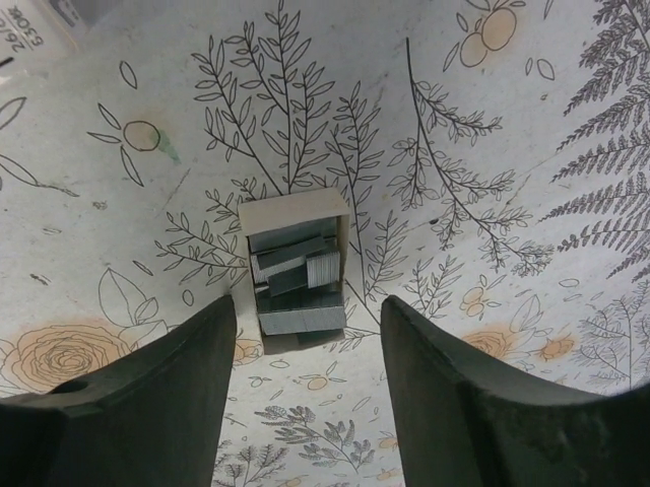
Estimate depth: the surface at (377, 357). No need to be exact.
0.19 m
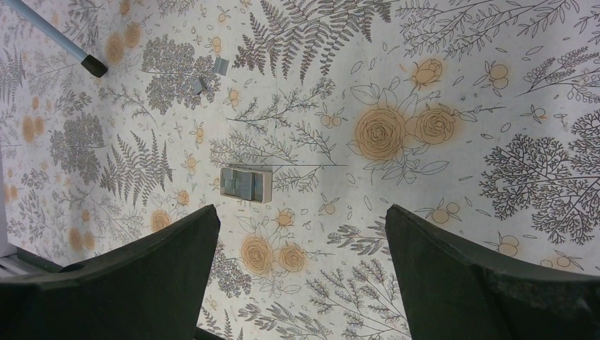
Estimate depth: the surface at (489, 285). No need to be exact.
0.07 m
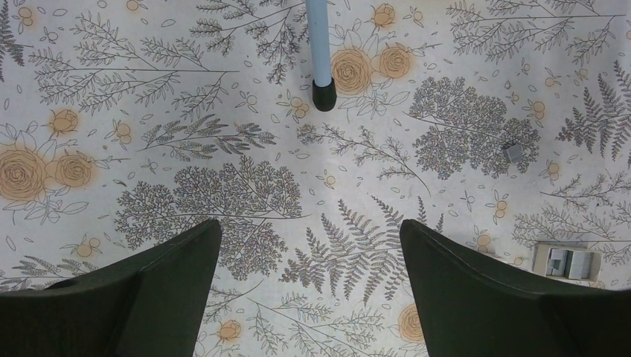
Estimate depth: the surface at (59, 74). No need to be exact.
0.25 m
